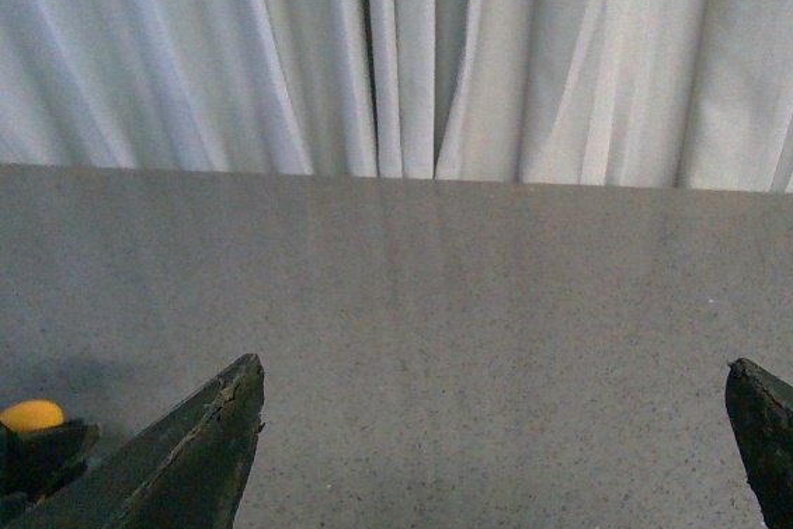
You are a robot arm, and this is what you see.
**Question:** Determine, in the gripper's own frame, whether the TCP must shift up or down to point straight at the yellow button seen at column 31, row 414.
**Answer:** down

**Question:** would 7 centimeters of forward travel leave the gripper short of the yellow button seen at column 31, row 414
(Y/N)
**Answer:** Y

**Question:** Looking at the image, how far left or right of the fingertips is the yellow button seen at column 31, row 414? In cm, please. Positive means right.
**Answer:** -24.3

